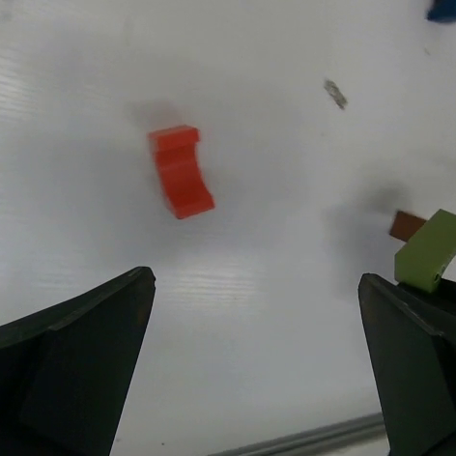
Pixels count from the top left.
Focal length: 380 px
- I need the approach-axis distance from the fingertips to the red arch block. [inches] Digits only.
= 4.9
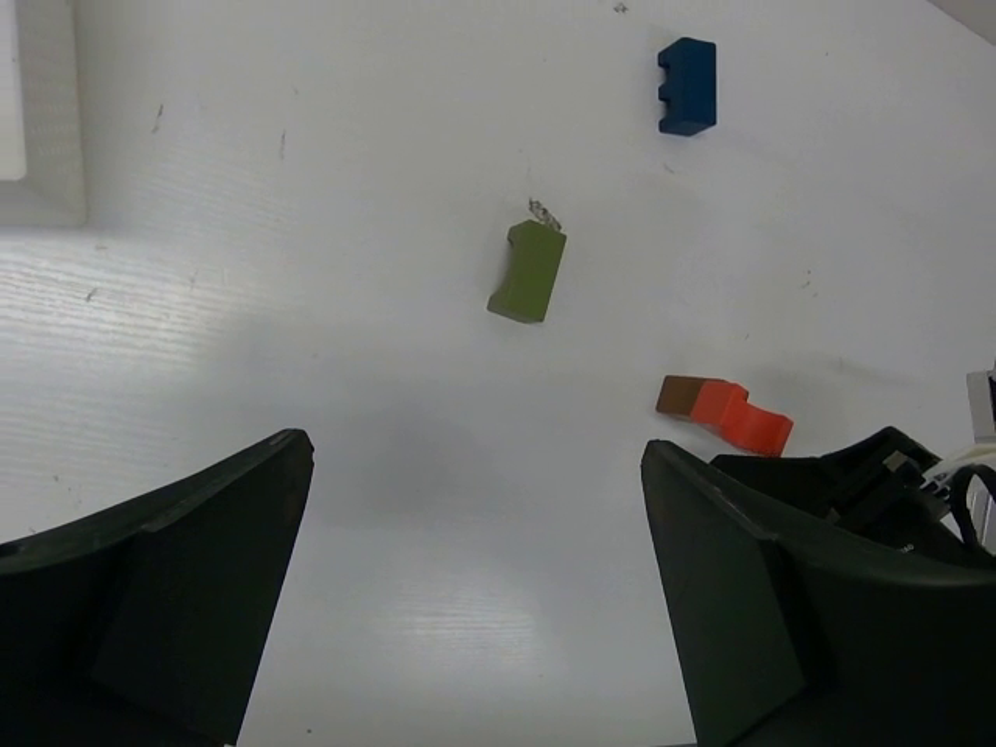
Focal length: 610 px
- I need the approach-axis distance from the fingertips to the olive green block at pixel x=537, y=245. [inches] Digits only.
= 9.2
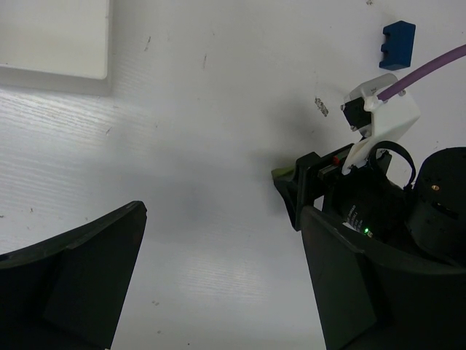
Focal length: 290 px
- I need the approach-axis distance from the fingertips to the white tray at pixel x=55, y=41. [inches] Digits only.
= 7.5
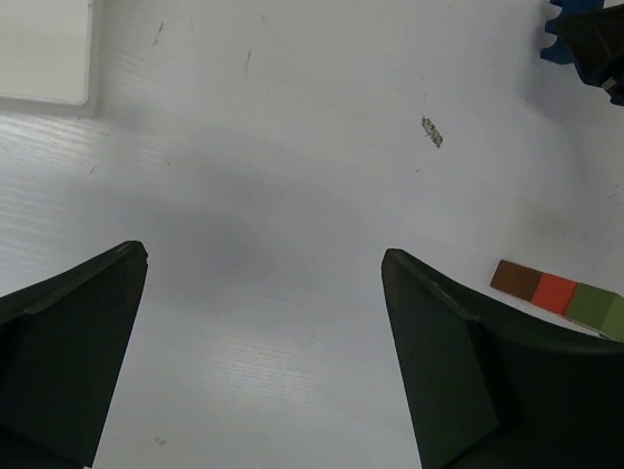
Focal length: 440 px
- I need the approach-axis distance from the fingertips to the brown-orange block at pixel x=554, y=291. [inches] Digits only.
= 3.6
